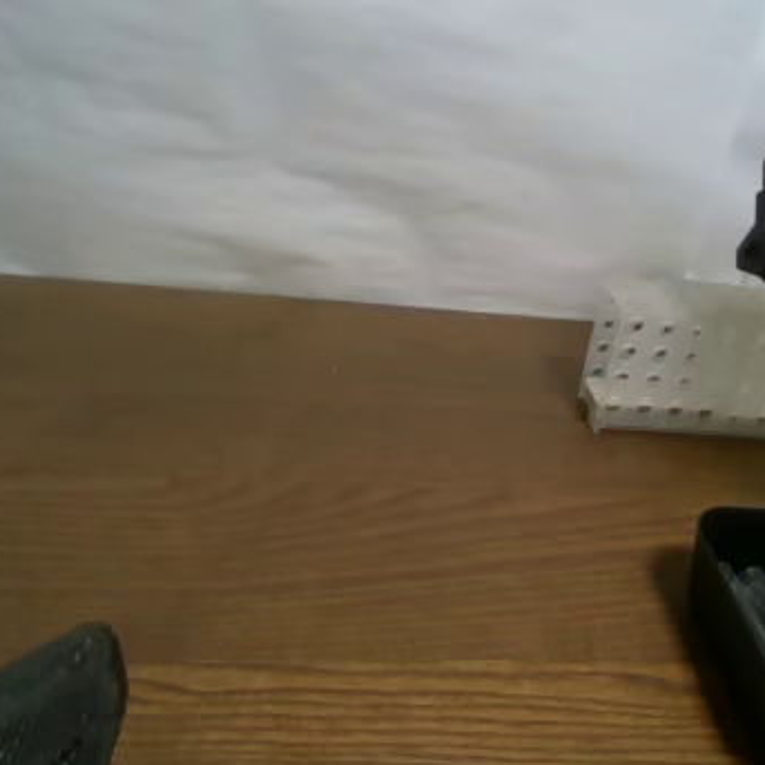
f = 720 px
Please estimate how far the white perforated plastic rack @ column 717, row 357 lies ahead of the gripper tips along its pointing axis. Roughly 37.4 cm
Which side of the fingers is the white perforated plastic rack on, and how far over? 15.1 cm to the right
